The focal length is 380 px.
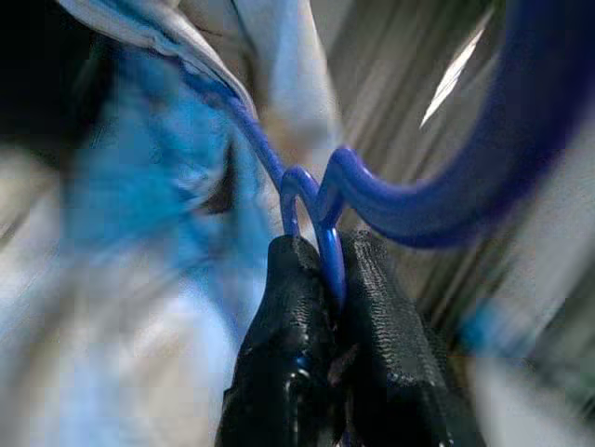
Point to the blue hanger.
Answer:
[321, 209]

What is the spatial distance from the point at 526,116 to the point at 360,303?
0.125 ft

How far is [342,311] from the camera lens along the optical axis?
68 millimetres

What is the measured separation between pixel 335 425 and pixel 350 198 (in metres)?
0.037

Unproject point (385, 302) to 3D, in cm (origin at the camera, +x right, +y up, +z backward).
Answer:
(1.5, -1.4, -6.5)

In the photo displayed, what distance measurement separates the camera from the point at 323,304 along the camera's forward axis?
0.066 m

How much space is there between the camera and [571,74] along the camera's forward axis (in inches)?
1.96

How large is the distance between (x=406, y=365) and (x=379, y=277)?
18 millimetres

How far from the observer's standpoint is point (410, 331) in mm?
61

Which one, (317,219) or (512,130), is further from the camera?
(317,219)

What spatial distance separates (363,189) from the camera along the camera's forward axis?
6.6 centimetres

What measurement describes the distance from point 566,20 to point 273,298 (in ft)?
0.191

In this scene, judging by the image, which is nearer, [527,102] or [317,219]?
[527,102]

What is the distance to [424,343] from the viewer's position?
6.0 cm

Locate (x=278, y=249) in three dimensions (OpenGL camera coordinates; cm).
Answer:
(-0.4, -0.6, -8.0)

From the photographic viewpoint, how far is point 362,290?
0.223 feet

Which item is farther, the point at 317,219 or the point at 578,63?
the point at 317,219

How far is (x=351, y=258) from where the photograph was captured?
76 mm
